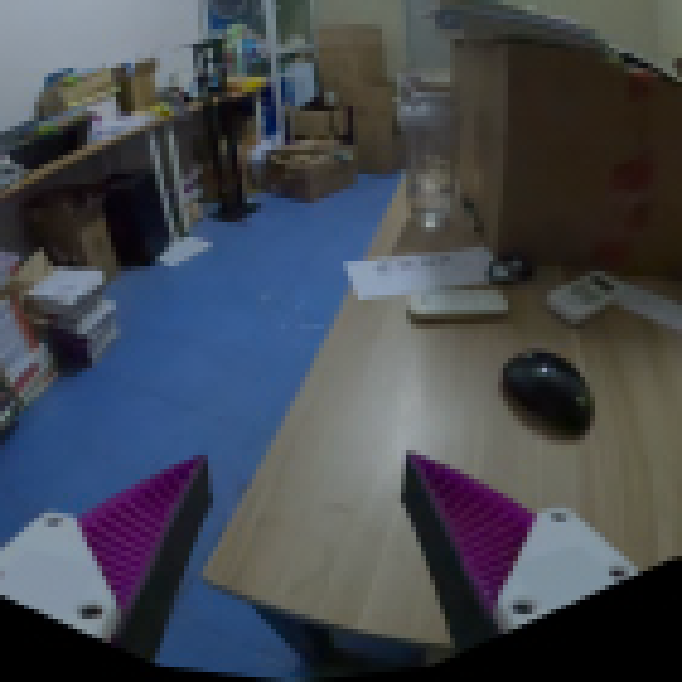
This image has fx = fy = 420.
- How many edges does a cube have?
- Twelve edges.
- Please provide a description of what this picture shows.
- The picture shows a two-jawed gripper over a wooden desk holding various small items, in a cluttered room with a blue floor and many cardboard boxes.
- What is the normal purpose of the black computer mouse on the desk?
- It is normally used to move a pointer and select items on a computer screen.
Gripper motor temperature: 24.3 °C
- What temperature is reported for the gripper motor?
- The reported gripper motor temperature is 24.3 °C.
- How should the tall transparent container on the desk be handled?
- Grip it gently and keep it upright.
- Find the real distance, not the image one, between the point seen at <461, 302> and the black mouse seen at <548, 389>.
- ~166 mm
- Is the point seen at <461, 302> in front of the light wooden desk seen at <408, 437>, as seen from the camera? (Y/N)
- N
